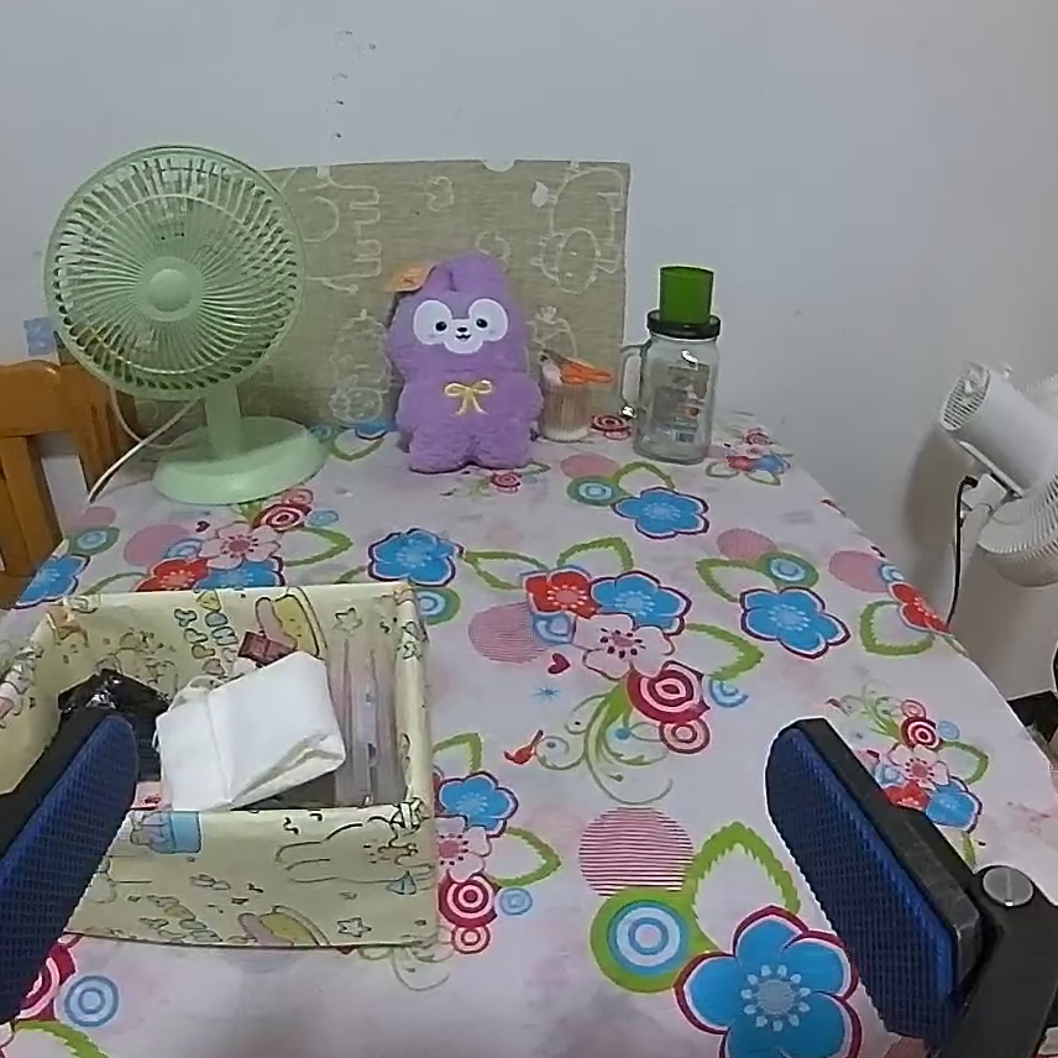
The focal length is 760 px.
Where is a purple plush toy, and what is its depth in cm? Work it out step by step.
Pixel: (470, 399)
Edges: (400, 371), (530, 355)
Span in pixels = √((530 - 400)² + (371 - 355)²) = 131 px
Physical span ≈ 12.7 cm
Depth = focal length · physical span / span in pixels = 760 · 12.7 / 131 = 73.7 cm
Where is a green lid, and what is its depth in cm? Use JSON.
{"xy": [682, 288], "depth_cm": 66.5}
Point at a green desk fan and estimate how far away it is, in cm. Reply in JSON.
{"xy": [174, 255], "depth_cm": 54.4}
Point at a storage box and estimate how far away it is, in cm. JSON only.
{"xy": [284, 879], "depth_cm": 25.8}
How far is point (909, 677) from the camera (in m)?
0.427
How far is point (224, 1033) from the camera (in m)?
0.250
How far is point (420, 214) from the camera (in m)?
0.757
